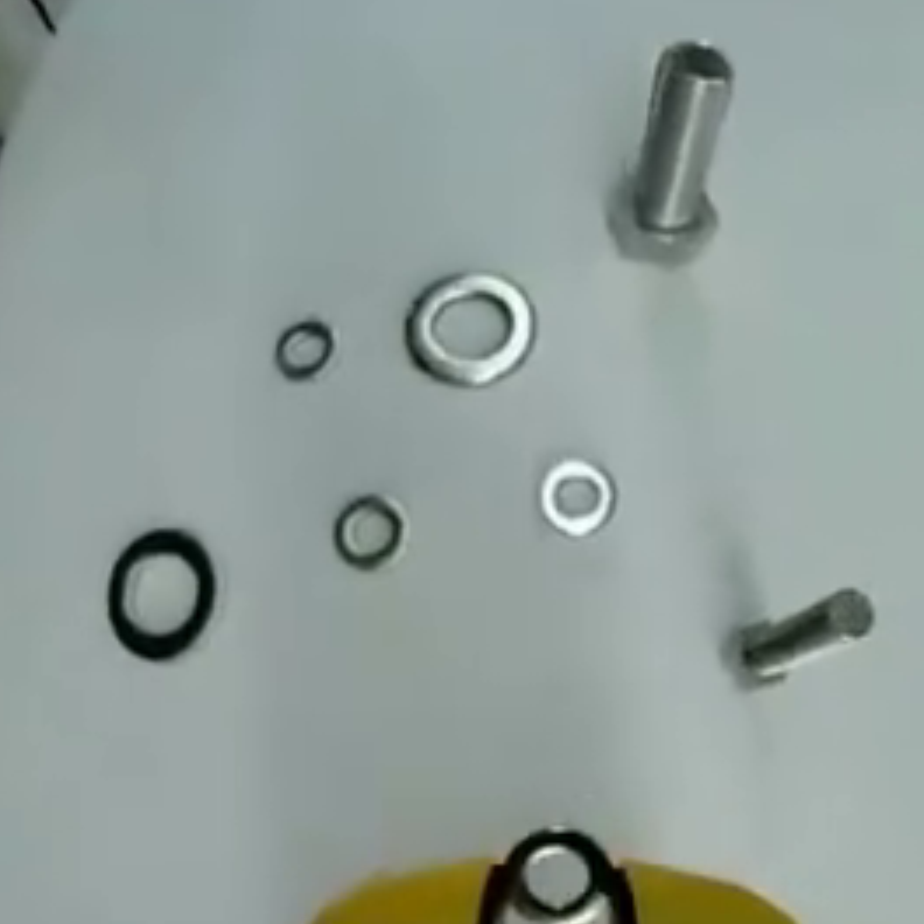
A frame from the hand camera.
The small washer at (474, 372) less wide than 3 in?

Yes.

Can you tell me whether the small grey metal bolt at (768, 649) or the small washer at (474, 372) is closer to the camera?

The small grey metal bolt.

